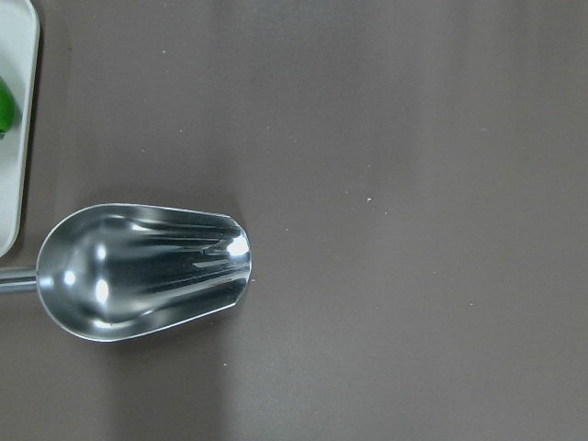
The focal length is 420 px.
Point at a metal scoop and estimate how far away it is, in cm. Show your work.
Position in the image: (123, 271)
Edge pixels: (125, 204), (125, 338)
Span in pixels = 338 - 204 = 134 px
Physical span ≈ 9.7 cm
Depth = focal length * physical span / span in pixels = 420 * 9.7 / 134 = 30.4 cm
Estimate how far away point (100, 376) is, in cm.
34.1
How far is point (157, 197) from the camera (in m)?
0.34
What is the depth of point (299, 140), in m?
0.34
